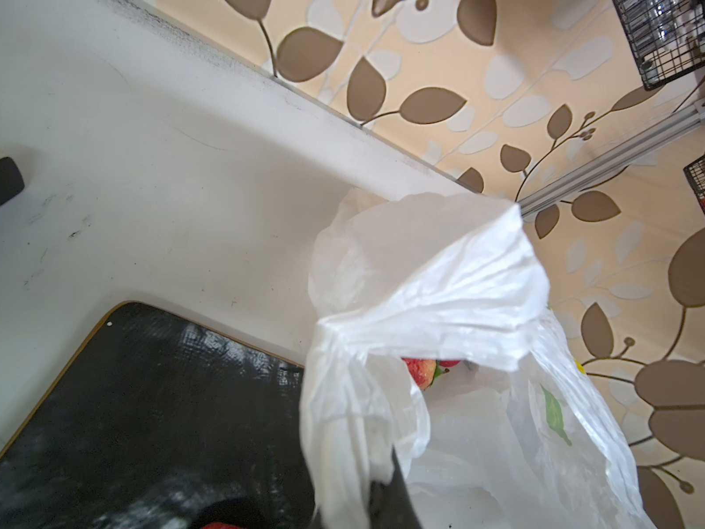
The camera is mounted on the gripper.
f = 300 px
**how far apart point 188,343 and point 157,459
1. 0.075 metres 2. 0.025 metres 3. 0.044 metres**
1. 0.075 metres

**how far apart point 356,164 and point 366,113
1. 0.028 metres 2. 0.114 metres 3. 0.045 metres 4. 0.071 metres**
2. 0.114 metres

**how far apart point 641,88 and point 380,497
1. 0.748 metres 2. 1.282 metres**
1. 0.748 metres

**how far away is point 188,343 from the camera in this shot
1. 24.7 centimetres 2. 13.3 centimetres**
1. 24.7 centimetres

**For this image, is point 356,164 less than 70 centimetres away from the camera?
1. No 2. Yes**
2. Yes

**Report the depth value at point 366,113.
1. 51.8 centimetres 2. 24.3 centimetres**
1. 51.8 centimetres

